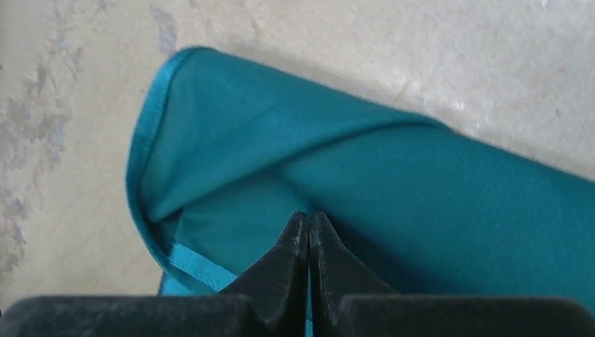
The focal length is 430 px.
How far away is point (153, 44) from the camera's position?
0.228m

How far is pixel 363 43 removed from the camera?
15.3 centimetres

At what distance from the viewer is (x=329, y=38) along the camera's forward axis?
16.2 cm

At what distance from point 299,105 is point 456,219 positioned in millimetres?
64

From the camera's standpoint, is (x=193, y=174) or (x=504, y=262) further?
(x=193, y=174)

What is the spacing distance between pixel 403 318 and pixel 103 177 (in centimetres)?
25.0

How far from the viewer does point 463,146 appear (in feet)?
0.409

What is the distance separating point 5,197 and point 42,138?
72 millimetres

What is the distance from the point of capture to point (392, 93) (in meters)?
0.145

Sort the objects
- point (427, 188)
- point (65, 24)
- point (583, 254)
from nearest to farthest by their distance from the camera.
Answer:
point (583, 254) < point (427, 188) < point (65, 24)

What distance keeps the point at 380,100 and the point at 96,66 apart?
19.1 centimetres

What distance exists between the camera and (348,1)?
15.8cm

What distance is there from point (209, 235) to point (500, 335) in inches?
6.15

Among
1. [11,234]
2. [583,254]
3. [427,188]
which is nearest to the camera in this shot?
[583,254]

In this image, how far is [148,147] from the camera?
7.17 inches

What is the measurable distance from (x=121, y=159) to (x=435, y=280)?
0.184m

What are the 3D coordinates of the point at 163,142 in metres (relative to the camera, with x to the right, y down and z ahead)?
(-0.055, -0.011, 0.181)

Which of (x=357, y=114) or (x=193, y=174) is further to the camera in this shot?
(x=193, y=174)

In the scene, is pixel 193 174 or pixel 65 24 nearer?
pixel 193 174

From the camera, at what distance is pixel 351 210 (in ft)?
0.467

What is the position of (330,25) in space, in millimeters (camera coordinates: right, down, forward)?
(13, -54, 162)

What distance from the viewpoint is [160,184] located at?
18.4 centimetres

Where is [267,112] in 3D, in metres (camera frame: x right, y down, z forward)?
(-0.011, -0.020, 0.155)
